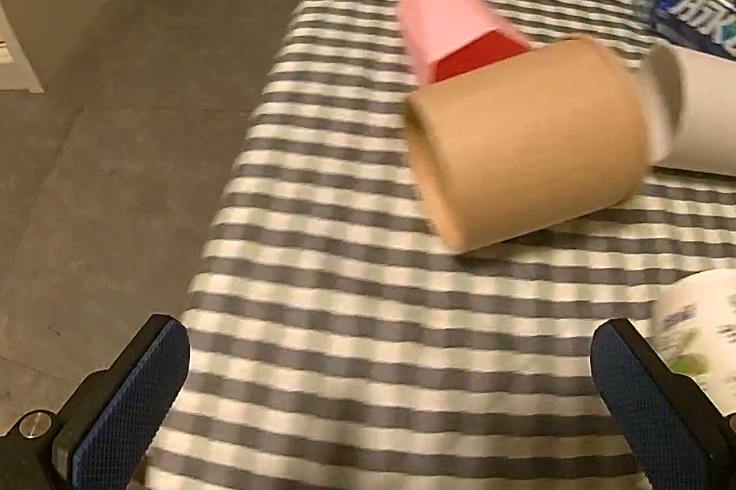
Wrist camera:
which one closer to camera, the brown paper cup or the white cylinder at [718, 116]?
Pretty sure it's the brown paper cup.
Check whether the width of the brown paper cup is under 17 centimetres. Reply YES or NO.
YES
